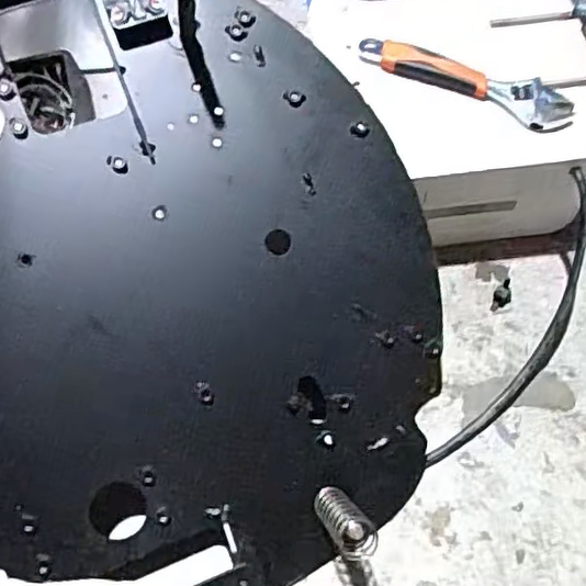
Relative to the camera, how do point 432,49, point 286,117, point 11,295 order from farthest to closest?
point 432,49 > point 286,117 > point 11,295

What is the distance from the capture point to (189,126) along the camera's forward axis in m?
0.52

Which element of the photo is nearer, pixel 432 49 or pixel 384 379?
pixel 384 379

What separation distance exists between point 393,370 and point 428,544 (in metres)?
0.13

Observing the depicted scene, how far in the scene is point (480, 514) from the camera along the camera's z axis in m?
0.53

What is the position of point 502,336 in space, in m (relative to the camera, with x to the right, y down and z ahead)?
(0.181, 0.037, 0.597)

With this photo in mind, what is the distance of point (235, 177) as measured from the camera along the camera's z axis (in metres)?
0.52

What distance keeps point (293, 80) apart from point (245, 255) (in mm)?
141

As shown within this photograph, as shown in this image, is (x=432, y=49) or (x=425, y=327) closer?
(x=425, y=327)

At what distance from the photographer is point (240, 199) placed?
524 mm

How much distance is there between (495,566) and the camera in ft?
1.67

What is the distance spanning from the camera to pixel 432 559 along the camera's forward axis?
1.685 ft

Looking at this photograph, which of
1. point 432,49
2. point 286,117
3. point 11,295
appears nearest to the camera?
point 11,295

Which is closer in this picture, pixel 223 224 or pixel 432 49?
pixel 223 224

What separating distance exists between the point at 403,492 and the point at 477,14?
0.43 meters

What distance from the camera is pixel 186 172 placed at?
521 millimetres

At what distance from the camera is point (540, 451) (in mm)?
548

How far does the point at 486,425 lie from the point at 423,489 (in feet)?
0.25

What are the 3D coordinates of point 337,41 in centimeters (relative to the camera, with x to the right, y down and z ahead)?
(4.0, -22.8, 62.1)

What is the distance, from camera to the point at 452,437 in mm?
553

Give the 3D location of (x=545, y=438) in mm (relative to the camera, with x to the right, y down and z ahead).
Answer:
(202, 116, 553)

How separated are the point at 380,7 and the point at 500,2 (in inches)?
4.48

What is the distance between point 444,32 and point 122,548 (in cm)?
49.6
